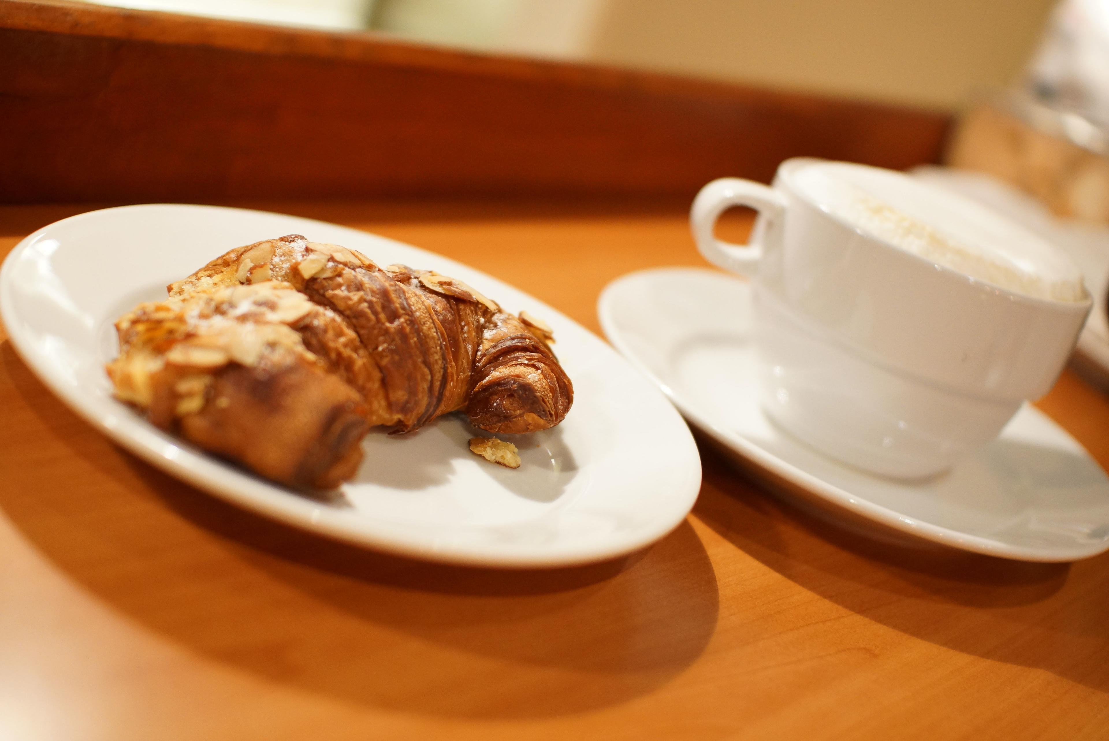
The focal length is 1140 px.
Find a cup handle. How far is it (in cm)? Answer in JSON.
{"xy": [718, 206], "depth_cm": 36.8}
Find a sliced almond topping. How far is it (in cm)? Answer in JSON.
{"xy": [455, 290], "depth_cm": 30.2}
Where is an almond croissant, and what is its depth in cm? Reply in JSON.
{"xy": [327, 358], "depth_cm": 26.3}
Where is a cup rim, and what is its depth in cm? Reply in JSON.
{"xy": [924, 261], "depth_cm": 32.5}
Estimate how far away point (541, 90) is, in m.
0.50
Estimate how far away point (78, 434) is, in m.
0.26
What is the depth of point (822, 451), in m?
0.37
